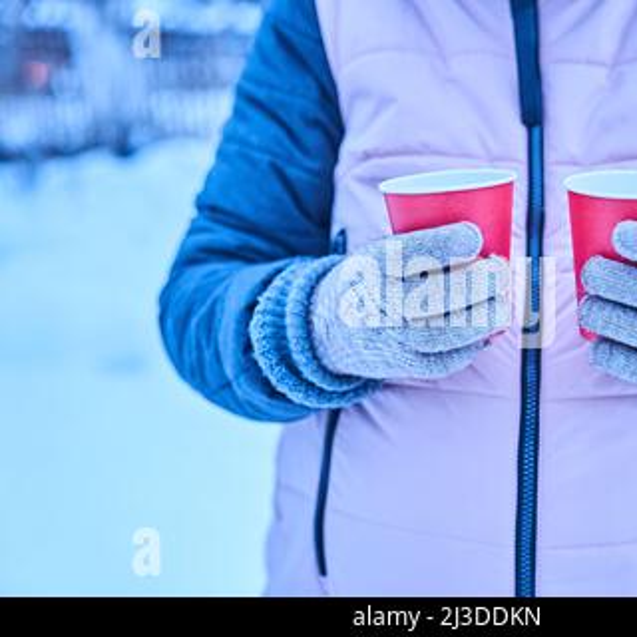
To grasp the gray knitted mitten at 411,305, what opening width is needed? About 9.6 centimeters.
